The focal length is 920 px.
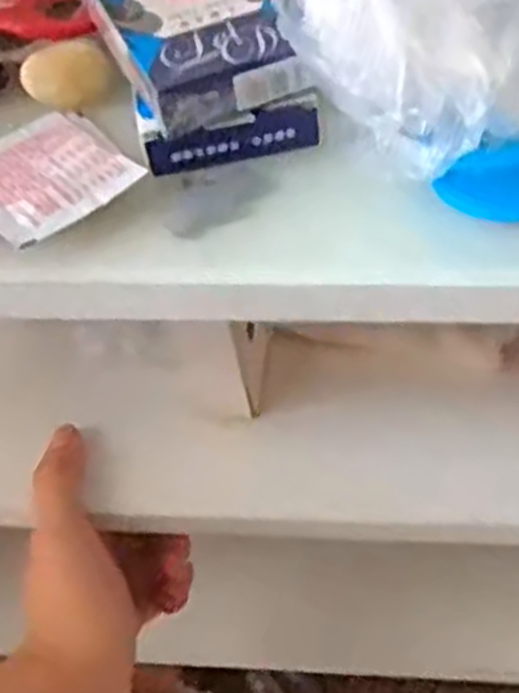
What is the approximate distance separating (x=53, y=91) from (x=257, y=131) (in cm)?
9.1

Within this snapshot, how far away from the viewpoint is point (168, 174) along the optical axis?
1.019ft

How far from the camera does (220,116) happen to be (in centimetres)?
29.6

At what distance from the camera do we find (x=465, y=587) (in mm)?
522

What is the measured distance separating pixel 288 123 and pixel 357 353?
0.446 ft

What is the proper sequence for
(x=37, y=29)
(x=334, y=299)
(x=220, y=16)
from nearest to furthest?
(x=334, y=299), (x=220, y=16), (x=37, y=29)

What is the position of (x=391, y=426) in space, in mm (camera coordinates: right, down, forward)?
(61, 37, 423)

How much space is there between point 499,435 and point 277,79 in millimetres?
204

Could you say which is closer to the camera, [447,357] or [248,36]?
[248,36]

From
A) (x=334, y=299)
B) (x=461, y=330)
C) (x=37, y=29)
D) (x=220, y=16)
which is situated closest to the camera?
(x=334, y=299)

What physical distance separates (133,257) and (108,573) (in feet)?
0.519

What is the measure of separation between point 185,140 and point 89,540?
0.179 m

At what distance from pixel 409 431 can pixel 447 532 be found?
0.050 m

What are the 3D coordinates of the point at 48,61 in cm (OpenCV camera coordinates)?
(-7.8, -10.6, 34.7)

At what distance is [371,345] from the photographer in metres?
0.413

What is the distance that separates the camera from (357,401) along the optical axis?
42.1 cm

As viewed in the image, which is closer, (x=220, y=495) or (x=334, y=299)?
(x=334, y=299)

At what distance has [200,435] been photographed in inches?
16.66

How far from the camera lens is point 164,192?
0.308m

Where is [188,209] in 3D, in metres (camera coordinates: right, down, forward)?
(-0.023, -0.045, 0.301)

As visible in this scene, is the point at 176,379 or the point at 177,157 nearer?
the point at 177,157

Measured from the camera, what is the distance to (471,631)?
0.516 metres

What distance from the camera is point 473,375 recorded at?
0.412 metres
